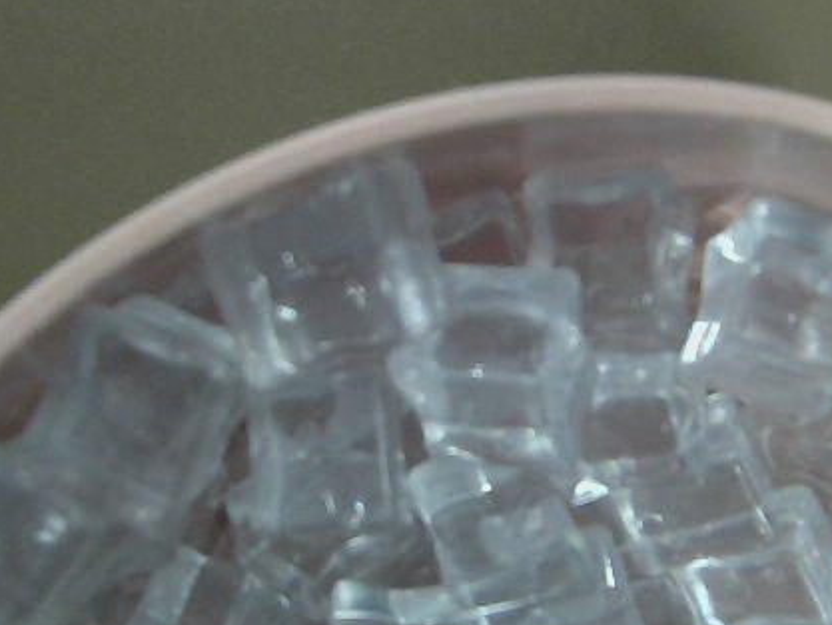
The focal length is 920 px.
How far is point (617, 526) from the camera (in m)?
0.149
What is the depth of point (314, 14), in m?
0.182
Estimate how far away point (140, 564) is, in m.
0.137
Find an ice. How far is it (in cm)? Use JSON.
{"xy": [619, 224], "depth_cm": 12.9}
